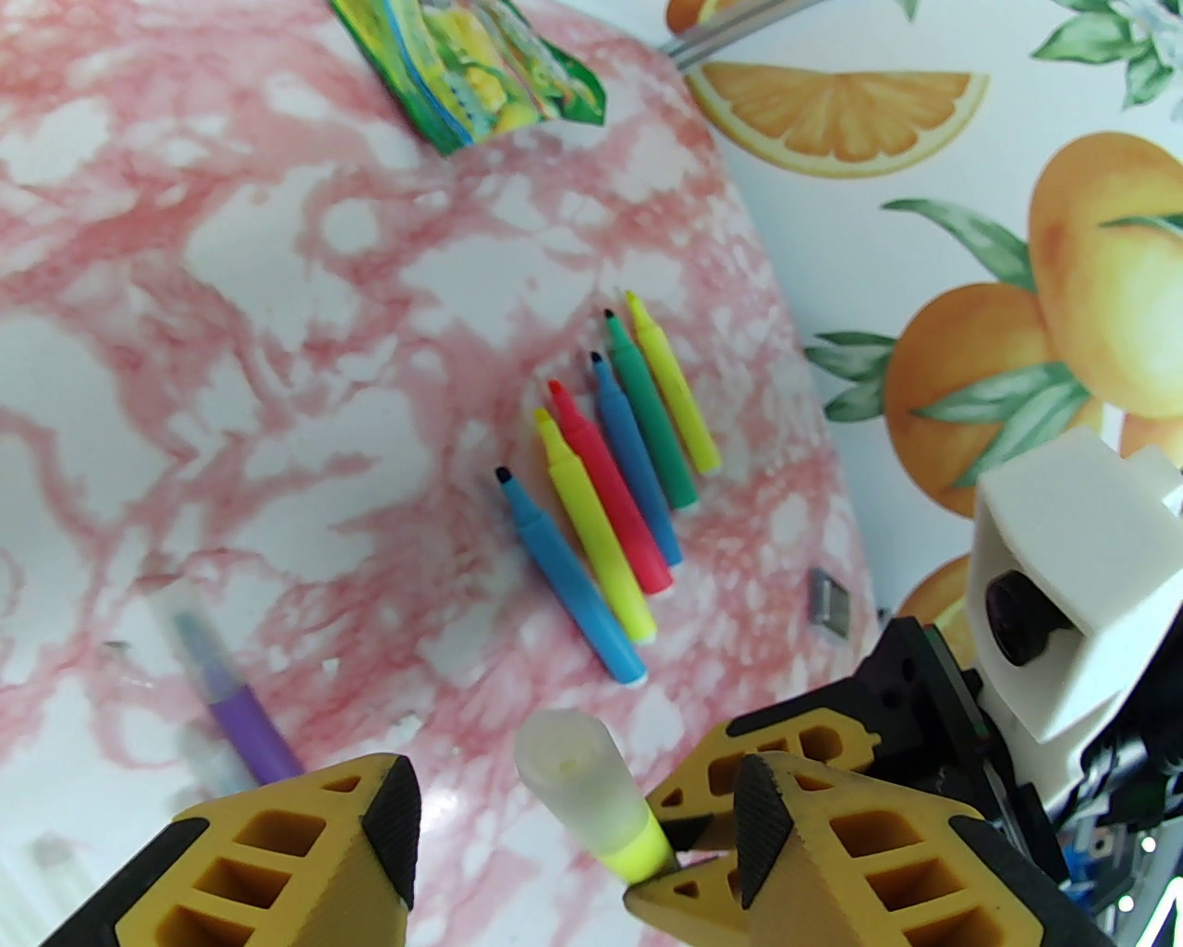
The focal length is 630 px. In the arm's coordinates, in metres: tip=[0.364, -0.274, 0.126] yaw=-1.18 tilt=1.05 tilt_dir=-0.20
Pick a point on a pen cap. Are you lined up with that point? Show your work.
Pen cap: pixel (568, 761)
Going straight down, the gripper lands at: (540, 766)
Error right in the picture ≈ -0.002 m
Error up in the picture ≈ 0.002 m
Picture right, in the arm's axes = (cos(yaw), sin(yaw)) = (cos(-1.18), sin(-1.18)) = (0.381, -0.925)
Picture up, in the arm's axes = (-sin(yaw), cos(yaw)) = (0.925, 0.381)
Move = error right × picture right + error up × picture up = -0.002 × (0.381, -0.925) + 0.002 × (0.925, 0.381) = (0.001, 0.003) m
Goal = tip + move = (0.364, -0.274) + (0.001, 0.003) = (0.365, -0.271) m
Length of the move = √(0.001² + 0.003²) = 0.003 m
Lined up (within 0.02 m)? 0.003 < 0.02, so yes
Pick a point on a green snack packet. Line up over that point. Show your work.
Green snack packet: pixel (466, 67)
Going straight down, the gripper lands at: (540, 766)
Error right in the picture ≈ 0.026 m, ignoring height (the point only appears left of the landing spot because of the viewpoint)
Error up in the picture ≈ 0.297 m
Picture right, in the arm's axes = (cos(yaw), sin(yaw)) = (cos(-1.18), sin(-1.18)) = (0.381, -0.925)
Picture up, in the arm's axes = (-sin(yaw), cos(yaw)) = (0.925, 0.381)
Move = error right × picture right + error up × picture up = 0.026 × (0.381, -0.925) + 0.297 × (0.925, 0.381) = (0.285, 0.089) m
Goal = tip + move = (0.364, -0.274) + (0.285, 0.089) = (0.649, -0.185) m
Length of the move = √(0.285² + 0.089²) = 0.299 m
Lined up already (within 0.02 m)? 0.299 ≥ 0.02, so no
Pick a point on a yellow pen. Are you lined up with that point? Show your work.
Yellow pen: pixel (573, 485)
Going straight down, the gripper lands at: (540, 766)
Error right in the picture ≈ 0.123 m
Error up in the picture ≈ 0.102 m
Picture right, in the arm's axes = (cos(yaw), sin(yaw)) = (cos(-1.18), sin(-1.18)) = (0.381, -0.925)
Picture up, in the arm's axes = (-sin(yaw), cos(yaw)) = (0.925, 0.381)
Move = error right × picture right + error up × picture up = 0.123 × (0.381, -0.925) + 0.102 × (0.925, 0.381) = (0.141, -0.075) m
Goal = tip + move = (0.364, -0.274) + (0.141, -0.075) = (0.505, -0.349) m
Length of the move = √(0.141² + (-0.075)²) = 0.160 m
Lined up (within 0.02 m)? 0.160 ≥ 0.02, so no
